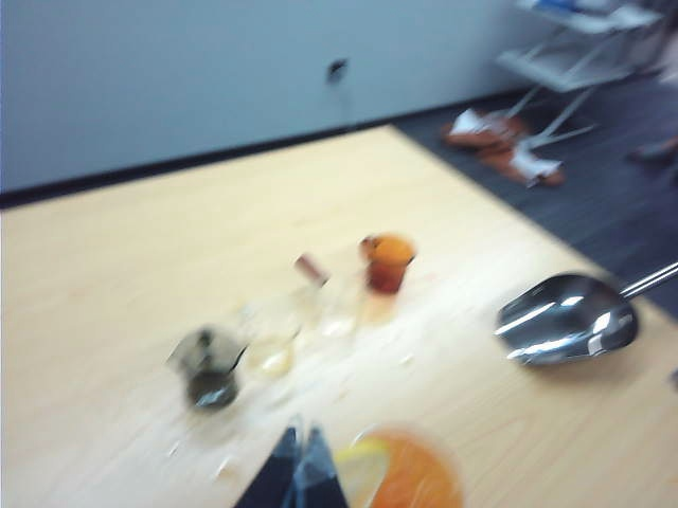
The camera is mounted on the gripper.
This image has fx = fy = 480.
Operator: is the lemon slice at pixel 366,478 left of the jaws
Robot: No
